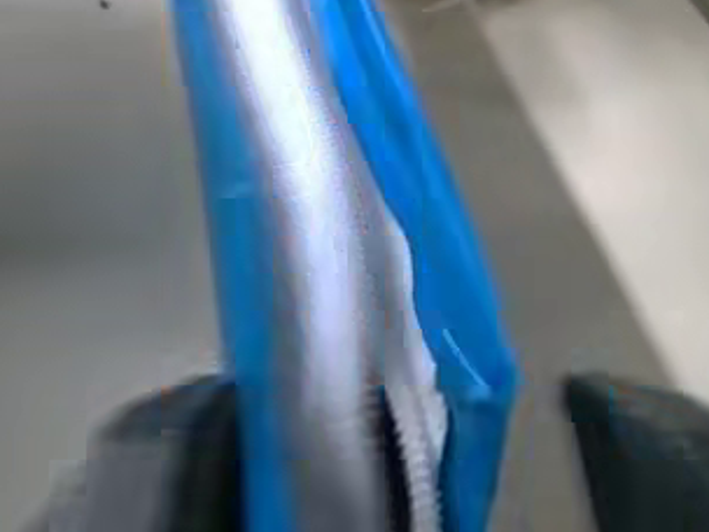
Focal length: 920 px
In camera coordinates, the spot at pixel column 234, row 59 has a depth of 117 mm.
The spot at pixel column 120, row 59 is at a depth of 240 mm.
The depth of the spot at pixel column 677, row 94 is 231 mm.
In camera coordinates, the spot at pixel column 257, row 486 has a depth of 84 mm.
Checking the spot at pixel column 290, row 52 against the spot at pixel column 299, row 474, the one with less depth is the spot at pixel column 299, row 474.
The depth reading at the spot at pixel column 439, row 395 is 86 mm.
